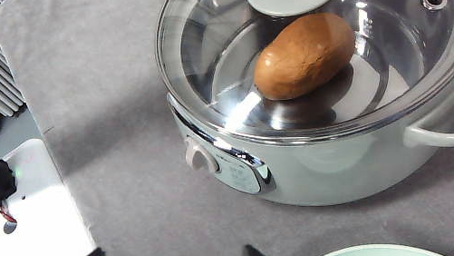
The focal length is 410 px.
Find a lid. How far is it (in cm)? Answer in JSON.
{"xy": [211, 38], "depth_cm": 41.7}
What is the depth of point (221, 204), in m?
0.420
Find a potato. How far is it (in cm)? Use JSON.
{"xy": [312, 49], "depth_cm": 34.4}
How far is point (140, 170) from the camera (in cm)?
47.4
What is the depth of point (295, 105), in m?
0.396
